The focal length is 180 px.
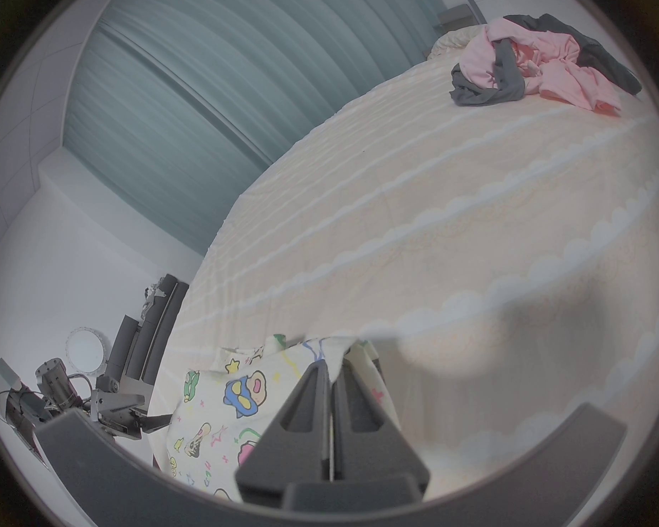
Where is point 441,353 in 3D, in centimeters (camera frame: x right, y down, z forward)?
(6.3, 5.0, 8.7)

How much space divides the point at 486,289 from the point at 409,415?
8.3cm

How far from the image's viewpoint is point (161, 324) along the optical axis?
1438 mm

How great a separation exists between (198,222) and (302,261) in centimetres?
206.3

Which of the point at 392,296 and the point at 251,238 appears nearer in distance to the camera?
the point at 392,296

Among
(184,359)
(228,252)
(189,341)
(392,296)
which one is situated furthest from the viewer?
(228,252)

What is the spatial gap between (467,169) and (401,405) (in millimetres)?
195

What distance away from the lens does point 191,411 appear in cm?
13.7

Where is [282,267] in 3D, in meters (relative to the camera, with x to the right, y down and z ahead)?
(-0.064, 0.006, 0.247)

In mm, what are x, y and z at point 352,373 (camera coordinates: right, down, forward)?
(10, 47, 72)

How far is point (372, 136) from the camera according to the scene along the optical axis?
1.035 feet

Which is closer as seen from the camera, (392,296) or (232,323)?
(392,296)

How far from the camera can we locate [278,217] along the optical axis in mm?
373

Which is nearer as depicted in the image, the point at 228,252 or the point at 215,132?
the point at 228,252

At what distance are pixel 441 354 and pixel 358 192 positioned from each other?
0.658ft

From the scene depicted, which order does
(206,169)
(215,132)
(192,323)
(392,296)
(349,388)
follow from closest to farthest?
(349,388)
(392,296)
(192,323)
(215,132)
(206,169)

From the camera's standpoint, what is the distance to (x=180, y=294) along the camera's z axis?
1.741 metres

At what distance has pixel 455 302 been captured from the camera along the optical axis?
0.096 m

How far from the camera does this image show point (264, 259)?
30.3cm

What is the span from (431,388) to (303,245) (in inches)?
8.20

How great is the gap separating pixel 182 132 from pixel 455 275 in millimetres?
1853

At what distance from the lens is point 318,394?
61 mm

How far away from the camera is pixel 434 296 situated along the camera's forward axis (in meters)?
0.107
